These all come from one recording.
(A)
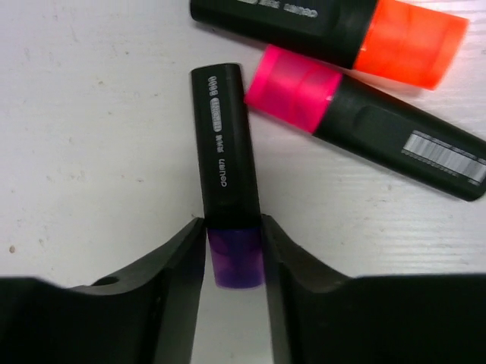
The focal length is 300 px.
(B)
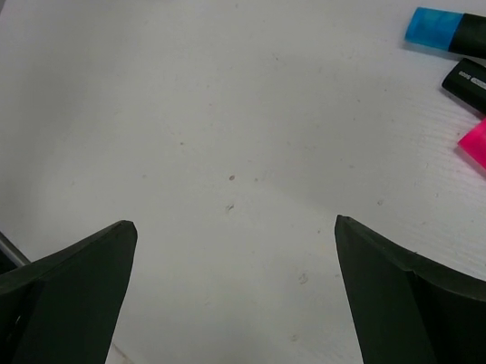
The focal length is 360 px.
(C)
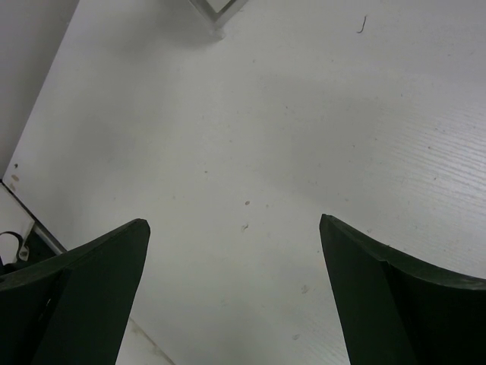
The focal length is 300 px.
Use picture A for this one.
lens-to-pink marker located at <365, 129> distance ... 11.8 cm
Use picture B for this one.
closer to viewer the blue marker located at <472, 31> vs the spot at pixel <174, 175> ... the blue marker located at <472, 31>
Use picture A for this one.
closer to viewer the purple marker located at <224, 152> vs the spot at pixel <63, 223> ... the purple marker located at <224, 152>
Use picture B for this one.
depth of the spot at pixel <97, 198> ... 40.7 cm
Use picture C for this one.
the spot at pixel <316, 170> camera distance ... 30.6 cm
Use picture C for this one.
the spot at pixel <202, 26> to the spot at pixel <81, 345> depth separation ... 32.8 cm
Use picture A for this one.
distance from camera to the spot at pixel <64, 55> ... 15.2 cm
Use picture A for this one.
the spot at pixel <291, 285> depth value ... 6.5 cm
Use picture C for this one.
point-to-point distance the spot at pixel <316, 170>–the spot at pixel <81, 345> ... 25.7 cm
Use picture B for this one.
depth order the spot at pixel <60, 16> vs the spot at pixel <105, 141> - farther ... the spot at pixel <60, 16>
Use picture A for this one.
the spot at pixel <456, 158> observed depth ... 11.5 cm
